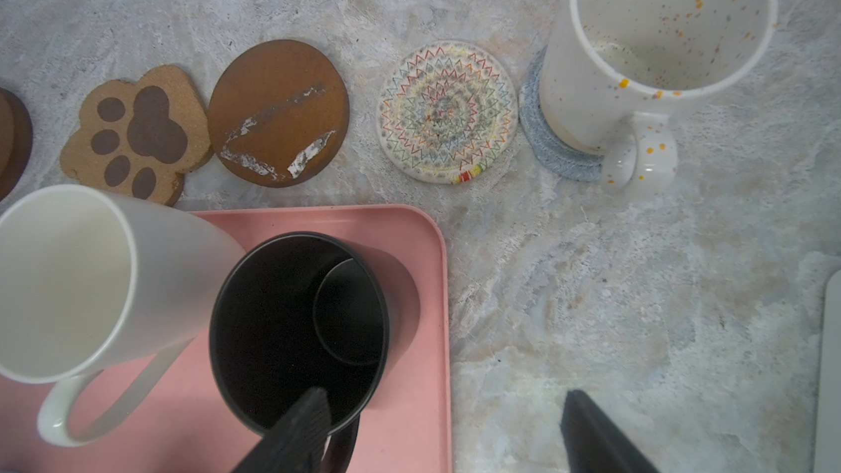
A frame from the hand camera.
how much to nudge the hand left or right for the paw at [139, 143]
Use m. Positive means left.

0.254

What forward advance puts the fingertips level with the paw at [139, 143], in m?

0.205

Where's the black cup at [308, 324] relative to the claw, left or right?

left

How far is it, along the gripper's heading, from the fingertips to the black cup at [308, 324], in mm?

112

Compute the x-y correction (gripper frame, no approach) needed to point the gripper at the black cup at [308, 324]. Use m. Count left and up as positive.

[0.097, -0.075]

